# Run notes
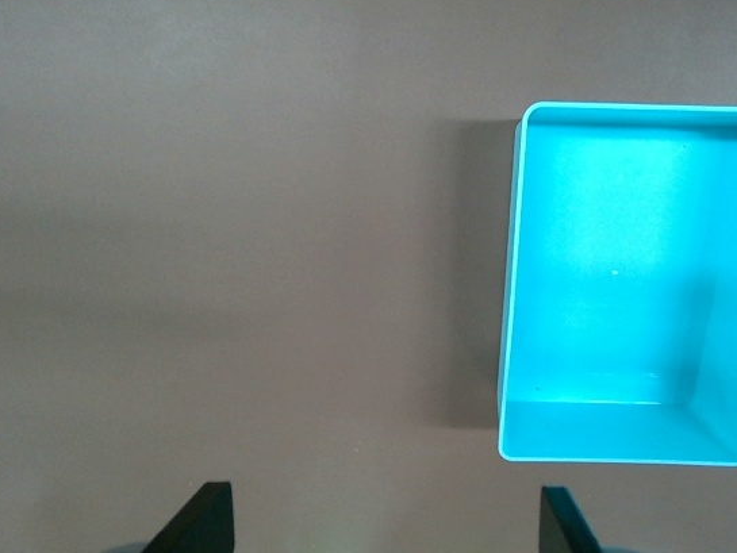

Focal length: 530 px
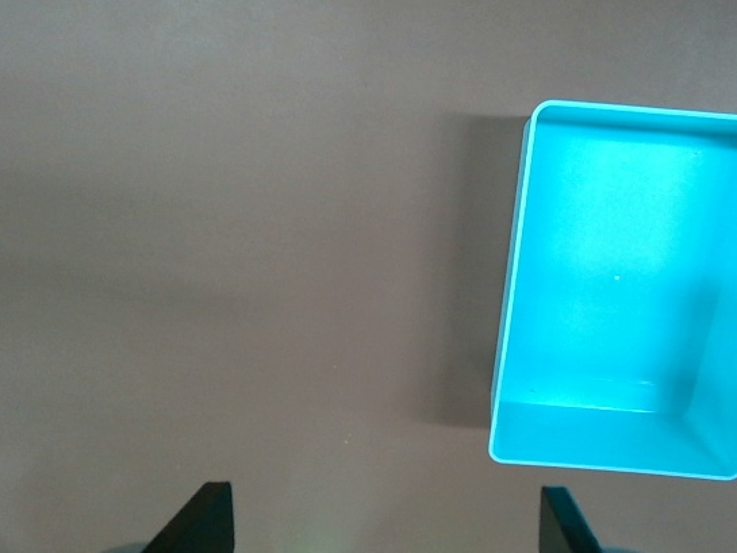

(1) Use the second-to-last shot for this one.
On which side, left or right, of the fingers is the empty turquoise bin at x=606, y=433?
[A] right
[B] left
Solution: A
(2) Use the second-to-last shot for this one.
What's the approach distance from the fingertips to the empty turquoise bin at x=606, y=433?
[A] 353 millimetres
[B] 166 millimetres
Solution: A
